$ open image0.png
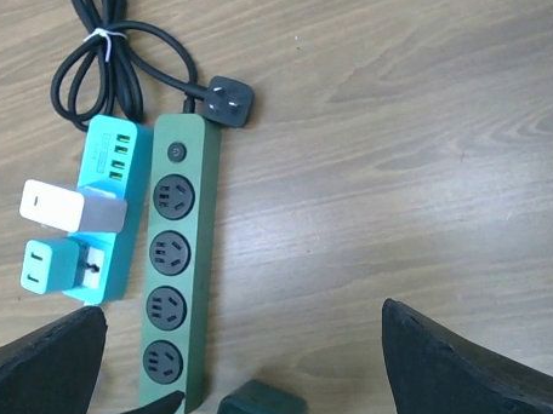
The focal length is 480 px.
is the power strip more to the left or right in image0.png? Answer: Left
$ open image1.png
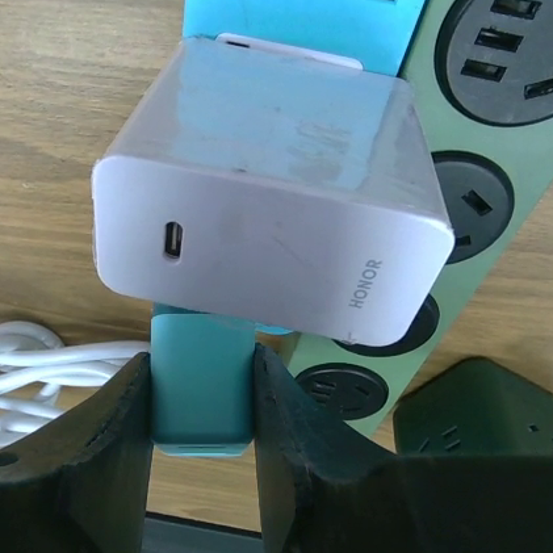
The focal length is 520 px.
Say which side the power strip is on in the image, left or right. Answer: Right
